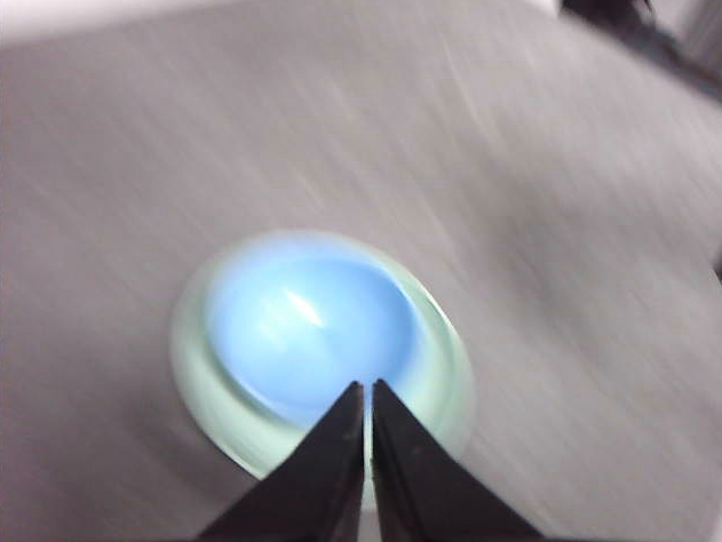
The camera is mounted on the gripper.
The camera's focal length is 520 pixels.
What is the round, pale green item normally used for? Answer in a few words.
Serving or holding food
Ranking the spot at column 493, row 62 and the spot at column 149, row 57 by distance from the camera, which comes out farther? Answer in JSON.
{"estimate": "spot at column 493, row 62"}
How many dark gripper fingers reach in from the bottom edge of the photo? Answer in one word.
Two
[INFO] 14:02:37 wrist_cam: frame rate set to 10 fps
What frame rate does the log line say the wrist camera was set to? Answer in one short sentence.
The frame rate was set to 10 fps.
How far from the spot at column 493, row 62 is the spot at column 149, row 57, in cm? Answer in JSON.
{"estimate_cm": 47.3}
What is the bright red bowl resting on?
The bowl is blue, not red, and it is resting on a pale green plate.
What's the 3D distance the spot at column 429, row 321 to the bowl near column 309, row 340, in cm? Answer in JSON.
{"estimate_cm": 10.2}
